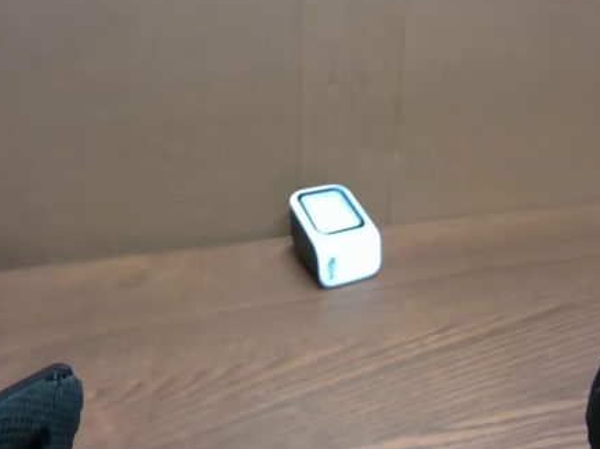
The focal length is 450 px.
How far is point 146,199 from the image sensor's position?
25.04 inches

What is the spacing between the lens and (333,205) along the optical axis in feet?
1.961

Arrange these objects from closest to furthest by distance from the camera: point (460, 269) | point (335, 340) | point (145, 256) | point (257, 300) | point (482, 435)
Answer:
point (482, 435), point (335, 340), point (257, 300), point (460, 269), point (145, 256)

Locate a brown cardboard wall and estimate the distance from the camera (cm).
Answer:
(152, 106), 58.3 cm

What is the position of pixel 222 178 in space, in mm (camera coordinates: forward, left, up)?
(642, 109, 65)

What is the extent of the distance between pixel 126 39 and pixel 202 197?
22.2cm

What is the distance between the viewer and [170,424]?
38.7 cm

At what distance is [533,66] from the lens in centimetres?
66.1

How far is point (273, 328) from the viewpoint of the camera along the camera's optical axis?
0.499 metres

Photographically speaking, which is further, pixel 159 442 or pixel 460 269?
pixel 460 269

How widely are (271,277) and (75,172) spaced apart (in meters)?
0.294

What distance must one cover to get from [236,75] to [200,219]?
8.35 inches

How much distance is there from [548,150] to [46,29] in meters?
0.745

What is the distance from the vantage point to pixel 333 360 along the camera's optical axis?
0.453 meters

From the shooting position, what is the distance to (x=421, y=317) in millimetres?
511

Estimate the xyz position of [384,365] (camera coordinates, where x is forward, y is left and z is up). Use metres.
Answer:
(0.443, -0.085, -0.142)

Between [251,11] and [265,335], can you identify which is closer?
[265,335]

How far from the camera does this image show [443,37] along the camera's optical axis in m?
0.615
